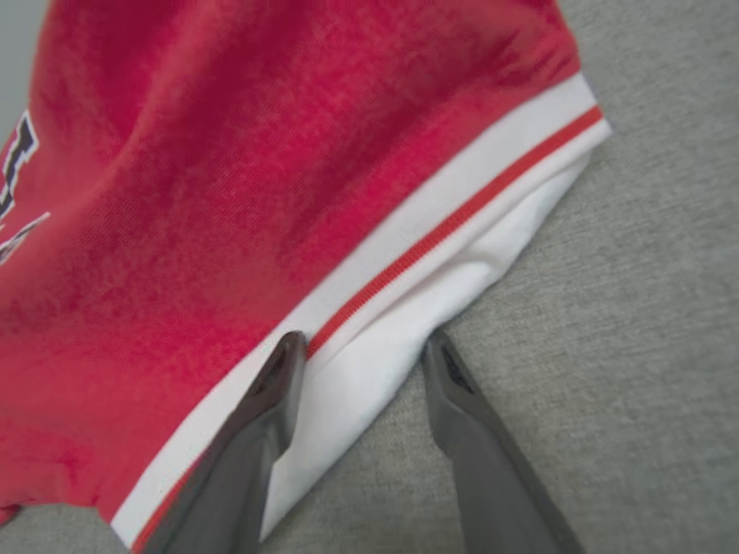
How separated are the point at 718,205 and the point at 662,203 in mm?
11

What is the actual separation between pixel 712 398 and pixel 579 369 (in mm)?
24

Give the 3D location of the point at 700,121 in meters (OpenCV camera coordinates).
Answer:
(0.085, -0.040, 0.096)

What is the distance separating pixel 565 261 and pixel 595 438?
0.136ft

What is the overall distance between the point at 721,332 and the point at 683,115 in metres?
0.058

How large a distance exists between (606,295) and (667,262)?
0.60 inches

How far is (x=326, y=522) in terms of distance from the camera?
98 millimetres

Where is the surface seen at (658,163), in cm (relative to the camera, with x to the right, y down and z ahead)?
(7.3, -2.9, 9.6)

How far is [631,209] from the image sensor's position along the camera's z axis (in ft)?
0.313

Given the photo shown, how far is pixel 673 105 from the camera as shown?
101 millimetres

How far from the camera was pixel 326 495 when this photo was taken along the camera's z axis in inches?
3.95

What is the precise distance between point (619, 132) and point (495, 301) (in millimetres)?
57

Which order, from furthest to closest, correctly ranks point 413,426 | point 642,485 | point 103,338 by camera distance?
point 103,338 > point 413,426 > point 642,485

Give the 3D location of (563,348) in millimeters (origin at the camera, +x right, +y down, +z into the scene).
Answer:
(46, 17, 92)

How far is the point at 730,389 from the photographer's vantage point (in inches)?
2.99

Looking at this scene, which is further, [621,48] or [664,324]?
[621,48]

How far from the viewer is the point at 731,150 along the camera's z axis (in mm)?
90

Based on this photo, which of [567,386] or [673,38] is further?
[673,38]

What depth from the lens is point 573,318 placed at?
93 mm

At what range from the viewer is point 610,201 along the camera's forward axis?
0.098m

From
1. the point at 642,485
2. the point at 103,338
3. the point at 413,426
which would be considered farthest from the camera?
the point at 103,338

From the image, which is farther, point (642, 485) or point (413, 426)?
point (413, 426)

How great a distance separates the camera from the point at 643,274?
90 millimetres
